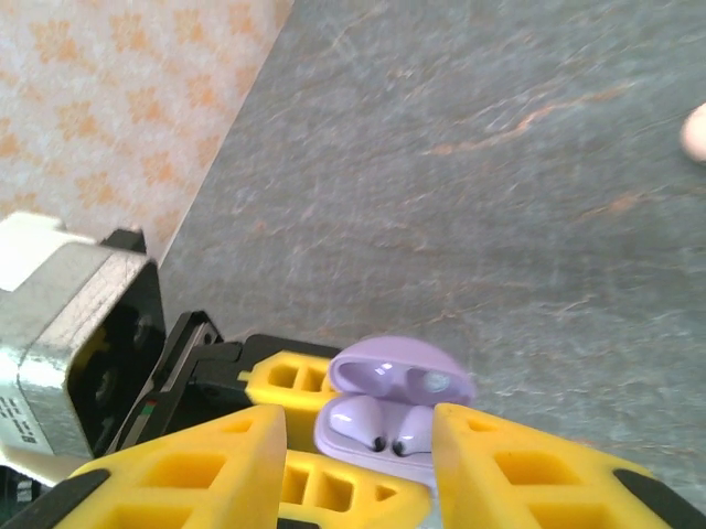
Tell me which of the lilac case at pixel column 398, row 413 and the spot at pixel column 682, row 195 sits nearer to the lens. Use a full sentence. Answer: Comparing the lilac case at pixel column 398, row 413 and the spot at pixel column 682, row 195, the smaller distance from the camera belongs to the lilac case at pixel column 398, row 413.
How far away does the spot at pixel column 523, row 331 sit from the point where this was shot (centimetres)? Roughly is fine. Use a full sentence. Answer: The depth of the spot at pixel column 523, row 331 is 31 cm.
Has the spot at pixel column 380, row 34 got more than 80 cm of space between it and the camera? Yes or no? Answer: no
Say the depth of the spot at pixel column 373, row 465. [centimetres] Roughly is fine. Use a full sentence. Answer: Looking through the camera, the spot at pixel column 373, row 465 is about 13 cm away.
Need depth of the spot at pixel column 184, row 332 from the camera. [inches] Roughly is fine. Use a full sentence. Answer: In this image, the depth of the spot at pixel column 184, row 332 is roughly 7 in.
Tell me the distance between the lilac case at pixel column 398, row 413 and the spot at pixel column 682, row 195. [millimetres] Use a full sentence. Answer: The vector from the lilac case at pixel column 398, row 413 to the spot at pixel column 682, row 195 has a length of 272 mm.
